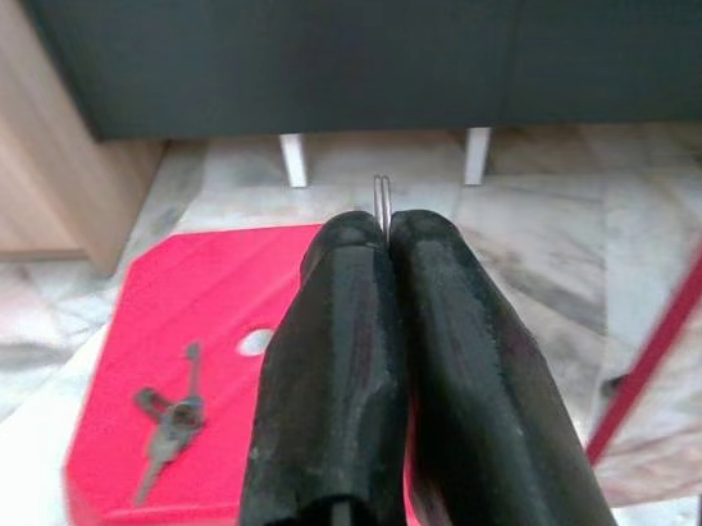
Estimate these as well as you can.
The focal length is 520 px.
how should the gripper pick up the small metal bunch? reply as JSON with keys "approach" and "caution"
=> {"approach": "come straight down and pinch it across one of the narrow metal shafts", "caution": "close gently and lift slowly, since the pieces may swing or slip"}
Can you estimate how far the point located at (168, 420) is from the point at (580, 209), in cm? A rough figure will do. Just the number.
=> 95
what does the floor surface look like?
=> It's pale, marble-look tile with grey and brownish veining.
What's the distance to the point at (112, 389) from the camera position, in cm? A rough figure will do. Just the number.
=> 40
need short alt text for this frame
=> Black gripper fingers above a red stool-like surface
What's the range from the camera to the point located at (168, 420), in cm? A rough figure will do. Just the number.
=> 37
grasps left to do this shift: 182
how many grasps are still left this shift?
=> There are 182 grasps left this shift.
